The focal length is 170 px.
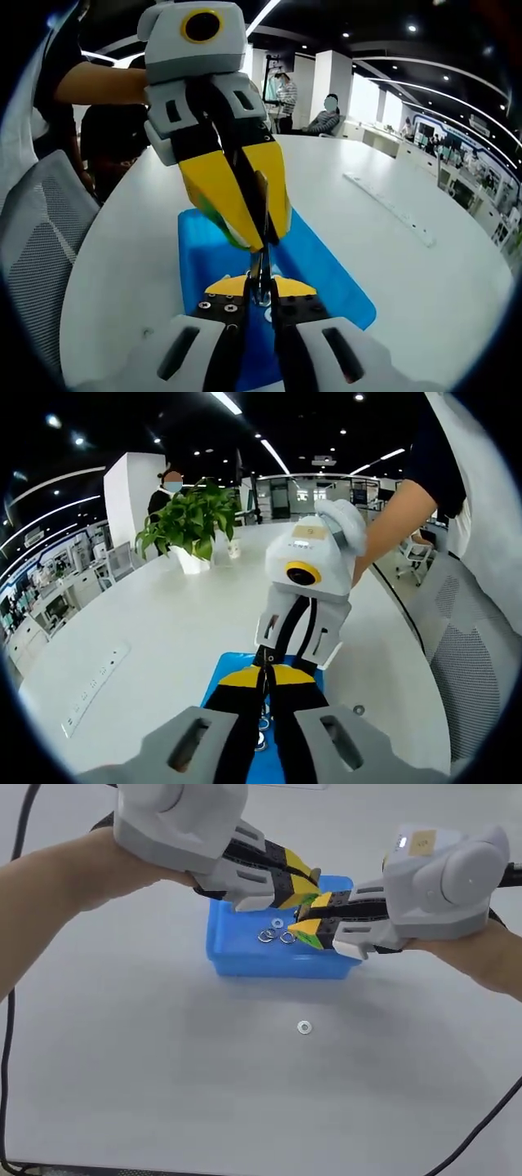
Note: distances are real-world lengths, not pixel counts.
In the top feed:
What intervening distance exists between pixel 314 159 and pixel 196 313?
1.685 ft

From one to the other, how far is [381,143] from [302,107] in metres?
2.24

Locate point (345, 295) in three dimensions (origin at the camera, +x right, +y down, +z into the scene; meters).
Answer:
(0.066, 0.076, 0.110)

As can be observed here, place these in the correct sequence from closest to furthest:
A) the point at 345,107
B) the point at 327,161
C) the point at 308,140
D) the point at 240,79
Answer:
1. the point at 240,79
2. the point at 327,161
3. the point at 308,140
4. the point at 345,107

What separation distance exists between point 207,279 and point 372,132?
11.143 feet

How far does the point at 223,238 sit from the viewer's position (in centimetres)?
19.7

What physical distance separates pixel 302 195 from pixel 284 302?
0.838ft

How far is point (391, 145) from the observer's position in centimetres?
247.0

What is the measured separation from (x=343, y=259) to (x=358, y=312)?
10.2cm

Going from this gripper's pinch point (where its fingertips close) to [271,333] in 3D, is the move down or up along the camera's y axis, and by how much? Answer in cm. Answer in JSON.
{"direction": "down", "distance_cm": 5.2}

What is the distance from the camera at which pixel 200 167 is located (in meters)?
0.07

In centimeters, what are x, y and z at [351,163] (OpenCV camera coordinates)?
(30.4, -12.3, 52.3)

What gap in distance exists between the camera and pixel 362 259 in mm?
190

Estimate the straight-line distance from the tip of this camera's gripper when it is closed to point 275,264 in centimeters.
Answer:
5.6

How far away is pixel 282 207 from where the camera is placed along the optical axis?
0.252 ft

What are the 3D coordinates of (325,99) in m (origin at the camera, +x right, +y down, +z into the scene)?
(0.907, -1.430, 2.057)

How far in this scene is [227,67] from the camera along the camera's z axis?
0.337ft

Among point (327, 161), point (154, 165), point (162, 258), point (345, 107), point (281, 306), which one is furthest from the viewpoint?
point (345, 107)

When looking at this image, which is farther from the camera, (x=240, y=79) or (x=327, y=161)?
(x=327, y=161)

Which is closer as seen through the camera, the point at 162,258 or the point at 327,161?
the point at 162,258

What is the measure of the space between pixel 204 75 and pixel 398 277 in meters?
0.30

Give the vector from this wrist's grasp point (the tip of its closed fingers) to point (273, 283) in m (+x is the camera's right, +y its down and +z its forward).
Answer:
(0.003, -0.009, -0.027)

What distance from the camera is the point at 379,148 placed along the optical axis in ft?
8.70

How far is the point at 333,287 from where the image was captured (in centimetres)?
12.5

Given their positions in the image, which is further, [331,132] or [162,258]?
[331,132]

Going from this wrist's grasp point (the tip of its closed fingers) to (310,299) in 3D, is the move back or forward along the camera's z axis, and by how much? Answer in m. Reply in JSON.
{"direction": "back", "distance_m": 0.049}

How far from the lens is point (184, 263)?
118mm
